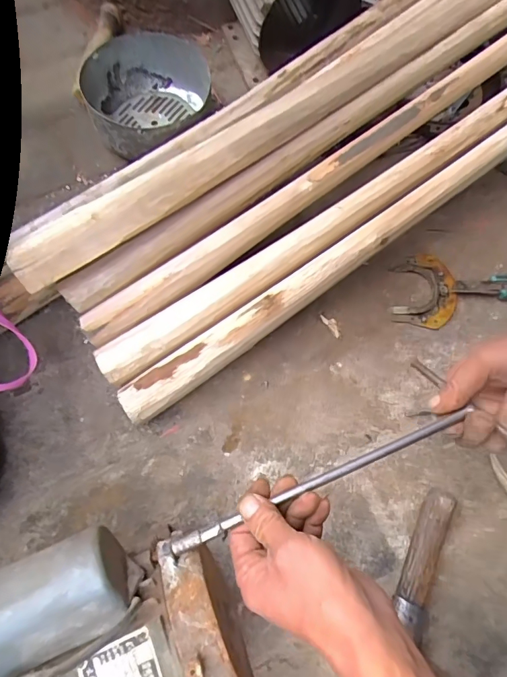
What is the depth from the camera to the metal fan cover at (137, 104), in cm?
63.6
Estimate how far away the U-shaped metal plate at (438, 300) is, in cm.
57.4
